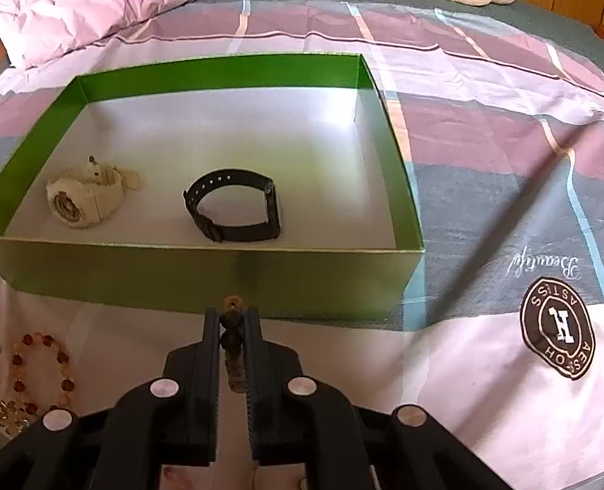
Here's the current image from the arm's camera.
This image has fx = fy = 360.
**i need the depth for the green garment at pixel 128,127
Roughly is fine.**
not in frame

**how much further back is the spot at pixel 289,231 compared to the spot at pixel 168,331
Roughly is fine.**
5 cm

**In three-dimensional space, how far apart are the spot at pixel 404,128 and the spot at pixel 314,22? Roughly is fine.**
32 cm

